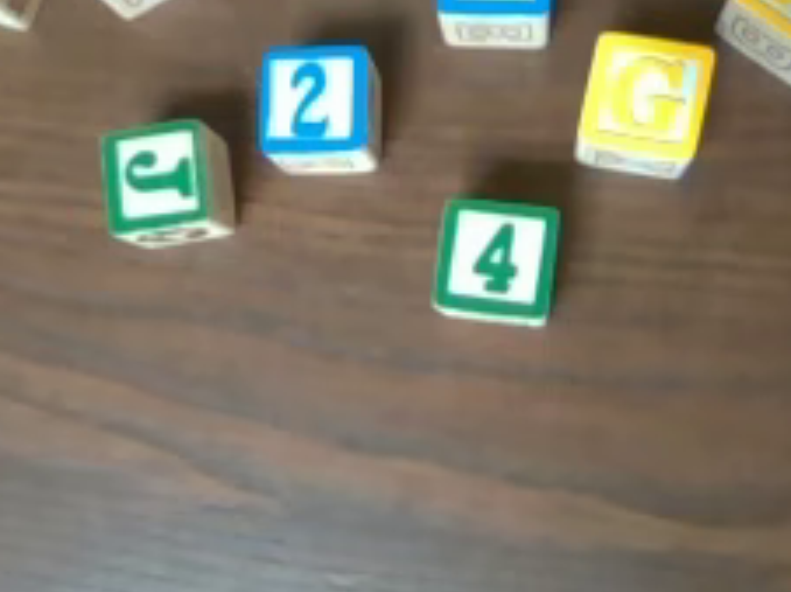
Sweeping the gripper from the image's right edge toward its left edge, which object does it meet first, the cube near [169, 187] or the green block near [495, 236]?
The green block.
Would the left-right distance between the cube near [169, 187] and the green block near [495, 236] start shrinking if the cube near [169, 187] rolled toward the left of the picture?
No.
